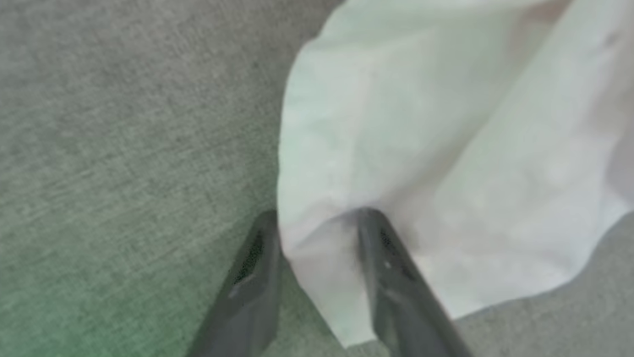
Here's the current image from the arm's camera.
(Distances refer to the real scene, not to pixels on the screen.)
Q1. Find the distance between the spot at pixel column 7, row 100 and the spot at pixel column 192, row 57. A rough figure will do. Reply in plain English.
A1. Around 36 millimetres.

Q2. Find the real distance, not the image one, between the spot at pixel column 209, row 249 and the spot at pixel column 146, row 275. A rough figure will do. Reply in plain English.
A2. About 13 millimetres.

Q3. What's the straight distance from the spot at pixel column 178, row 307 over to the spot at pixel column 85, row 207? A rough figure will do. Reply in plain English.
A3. I'd say 27 millimetres.

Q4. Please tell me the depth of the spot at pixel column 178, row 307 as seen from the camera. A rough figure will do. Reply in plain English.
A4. I'd estimate 87 millimetres.

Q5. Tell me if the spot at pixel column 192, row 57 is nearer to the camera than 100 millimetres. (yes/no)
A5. Yes

